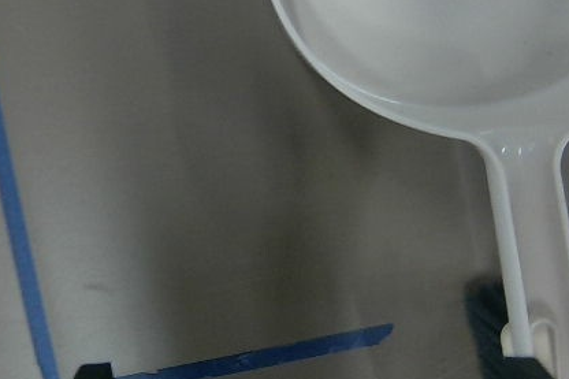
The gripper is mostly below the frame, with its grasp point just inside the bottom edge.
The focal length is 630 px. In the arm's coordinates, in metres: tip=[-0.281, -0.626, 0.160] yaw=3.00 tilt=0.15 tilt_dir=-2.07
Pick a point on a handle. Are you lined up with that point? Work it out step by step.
Handle: pixel (549, 331)
Going straight down, the gripper lands at: (262, 267)
Gap right in the image ≈ 0.117 m
Gap up in the image ≈ -0.019 m
Image right, in the arm's axes = (cos(yaw), sin(yaw)) = (cos(3.00), sin(3.00)) = (-0.990, 0.141)
Image up, in the arm's axes = (-sin(yaw), cos(yaw)) = (-0.141, -0.990)
Move = gap right × image right + gap up × image up = 0.117 × (-0.990, 0.141) + (-0.019) × (-0.141, -0.990) = (-0.113, 0.035) m
Target = tip + move = (-0.281, -0.626) + (-0.113, 0.035) = (-0.394, -0.591) m
Distance to move = √((-0.113)² + 0.035²) = 0.118 m
Lined up (within 0.02 m)? 0.118 ≥ 0.02, so no
